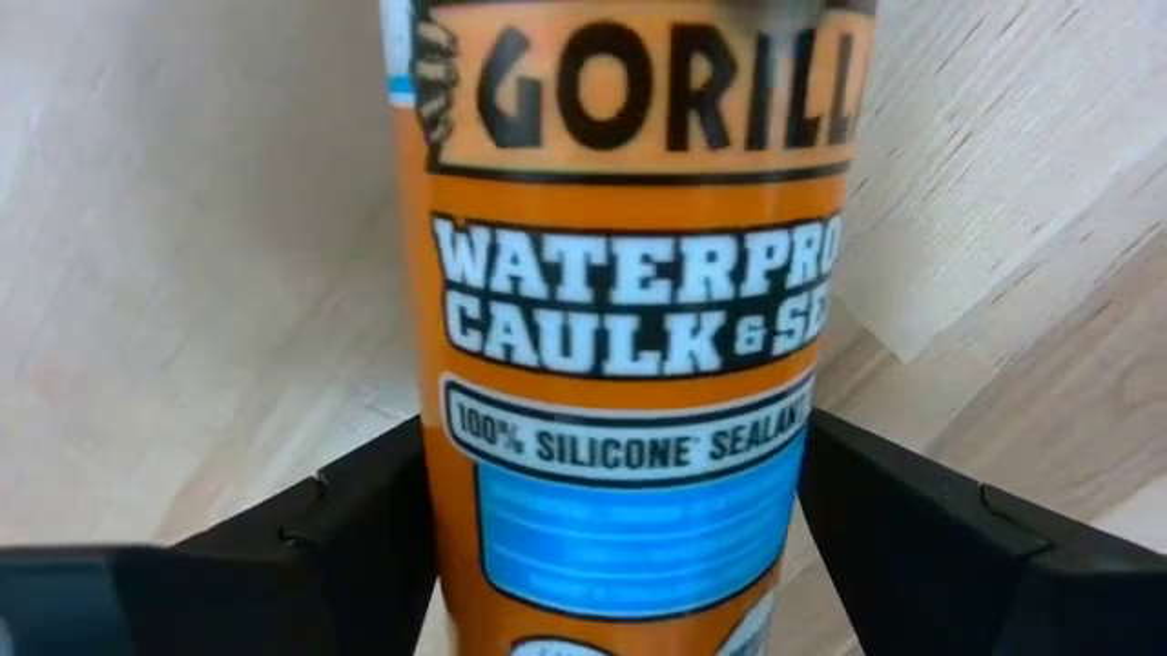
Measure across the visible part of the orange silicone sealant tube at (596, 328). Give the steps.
Physical size: about 4.7 cm
Endpoints: (416, 328), (821, 328)
Apparent size = 821 - 416 = 405 px
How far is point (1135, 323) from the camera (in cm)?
8.5
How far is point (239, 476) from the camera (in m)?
0.094
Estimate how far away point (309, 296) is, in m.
0.082
